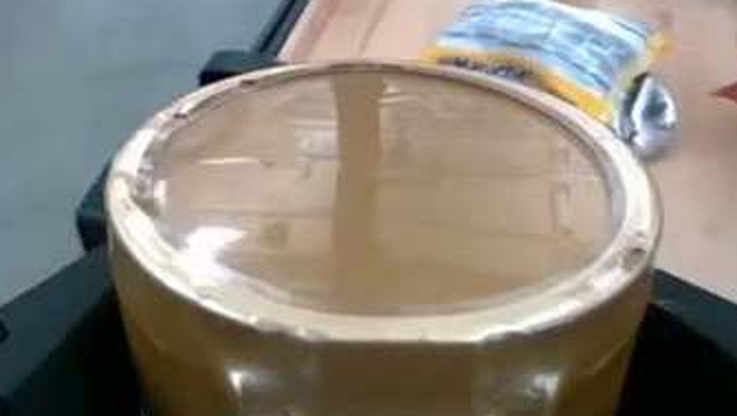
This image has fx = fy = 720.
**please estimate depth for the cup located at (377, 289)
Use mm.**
77

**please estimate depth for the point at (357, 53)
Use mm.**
515

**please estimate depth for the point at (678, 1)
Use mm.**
589

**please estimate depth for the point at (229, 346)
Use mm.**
66

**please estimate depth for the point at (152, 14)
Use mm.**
2045

